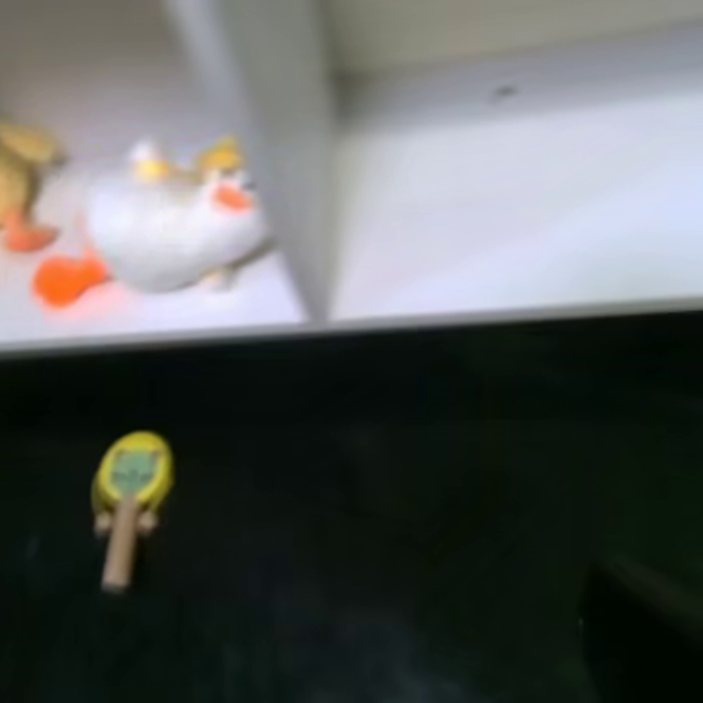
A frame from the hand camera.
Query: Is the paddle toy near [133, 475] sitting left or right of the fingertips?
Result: left
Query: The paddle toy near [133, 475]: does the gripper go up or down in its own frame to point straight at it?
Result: down
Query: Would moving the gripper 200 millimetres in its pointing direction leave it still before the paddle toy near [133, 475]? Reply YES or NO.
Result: YES
